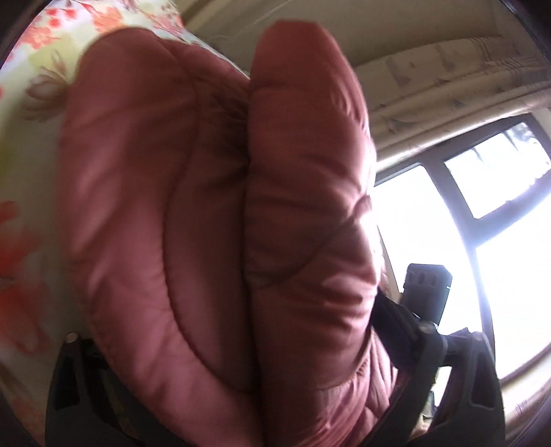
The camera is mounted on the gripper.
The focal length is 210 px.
The distance from the camera to the spot at (401,215) is 41.6 in.
The z-distance from the camera to the spot at (436,190) is 36.1 in.
The 3D distance between the spot at (401,215) and the spot at (385,140) comes to 21.2 in.
As the crow flies, the spot at (407,240) to the spot at (425,160) is 19.8 in.
The distance between the lens and the spot at (407,240) is 38.9 in.
The vector from the spot at (436,190) to the spot at (444,141) has a length of 13.5 in.
Looking through the camera, the spot at (425,160) is about 38.6 in away.
